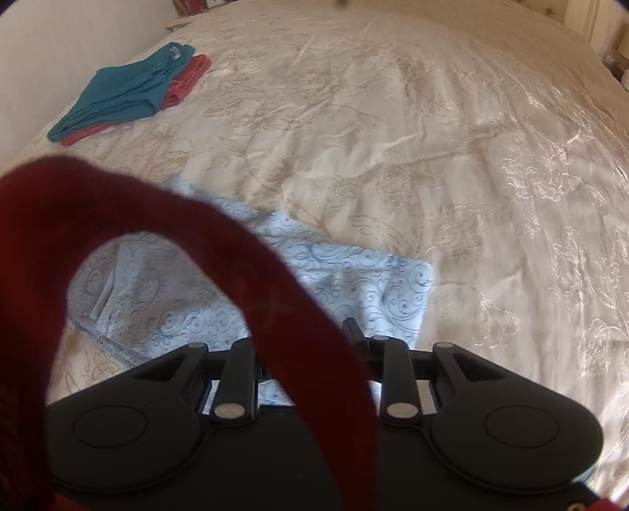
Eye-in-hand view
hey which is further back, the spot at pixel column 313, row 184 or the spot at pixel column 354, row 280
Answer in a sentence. The more distant is the spot at pixel column 313, row 184.
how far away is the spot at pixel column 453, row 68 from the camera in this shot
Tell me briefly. Estimated at 42.8 cm.
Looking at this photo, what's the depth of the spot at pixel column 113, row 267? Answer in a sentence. Its depth is about 24.6 cm.
